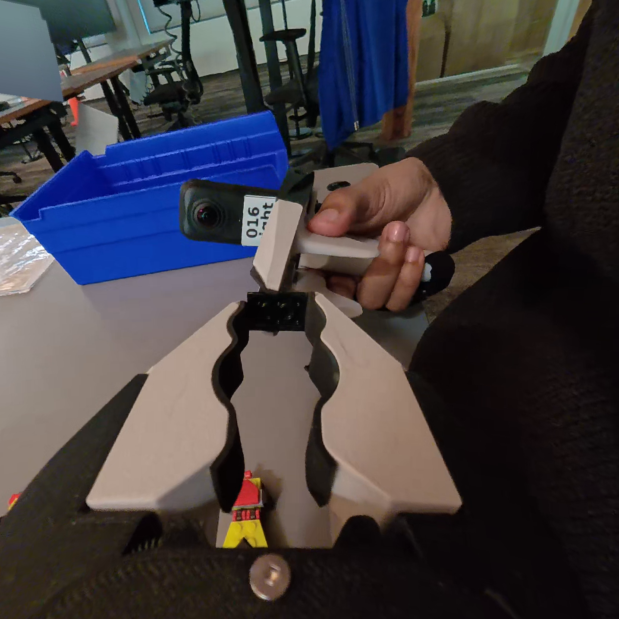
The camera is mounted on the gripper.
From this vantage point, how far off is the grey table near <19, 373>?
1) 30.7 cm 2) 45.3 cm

1)

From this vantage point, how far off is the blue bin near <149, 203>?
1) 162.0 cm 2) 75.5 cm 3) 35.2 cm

3)

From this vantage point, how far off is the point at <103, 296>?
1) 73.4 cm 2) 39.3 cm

2)

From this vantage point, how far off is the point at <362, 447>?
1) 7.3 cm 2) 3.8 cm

1)

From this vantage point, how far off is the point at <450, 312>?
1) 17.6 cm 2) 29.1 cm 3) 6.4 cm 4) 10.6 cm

2)

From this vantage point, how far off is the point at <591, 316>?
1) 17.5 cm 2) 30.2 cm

1)

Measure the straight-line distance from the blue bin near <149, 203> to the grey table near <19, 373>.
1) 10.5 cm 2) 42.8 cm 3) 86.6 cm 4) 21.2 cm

4)

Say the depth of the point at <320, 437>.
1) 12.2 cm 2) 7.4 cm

2)

